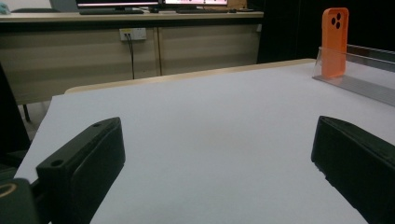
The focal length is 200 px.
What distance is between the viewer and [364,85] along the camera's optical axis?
391mm

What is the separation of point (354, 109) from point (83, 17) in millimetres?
1397

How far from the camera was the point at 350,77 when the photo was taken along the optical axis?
41.1 centimetres

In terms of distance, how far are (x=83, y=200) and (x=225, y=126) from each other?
9.82 inches

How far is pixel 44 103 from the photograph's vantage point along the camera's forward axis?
5.917 feet

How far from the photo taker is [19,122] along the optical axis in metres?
1.035

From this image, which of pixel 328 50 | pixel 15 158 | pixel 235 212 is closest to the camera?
pixel 235 212

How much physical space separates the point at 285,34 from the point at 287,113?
126.0 centimetres

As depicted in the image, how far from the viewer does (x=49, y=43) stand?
1.203 m

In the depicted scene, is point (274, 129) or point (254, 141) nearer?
point (254, 141)

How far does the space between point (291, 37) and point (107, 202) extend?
4.926ft

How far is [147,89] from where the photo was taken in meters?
0.413

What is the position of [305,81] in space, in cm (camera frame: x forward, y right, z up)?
(46.4, 24.9, 7.0)

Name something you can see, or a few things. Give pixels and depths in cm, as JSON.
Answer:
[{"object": "case", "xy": [334, 42], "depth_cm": 46.6}]

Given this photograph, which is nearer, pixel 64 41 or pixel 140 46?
pixel 64 41

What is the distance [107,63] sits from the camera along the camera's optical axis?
4.567 feet

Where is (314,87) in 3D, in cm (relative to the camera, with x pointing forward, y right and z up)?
(43.6, 25.3, 5.4)

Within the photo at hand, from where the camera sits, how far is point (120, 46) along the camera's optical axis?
1.377 meters
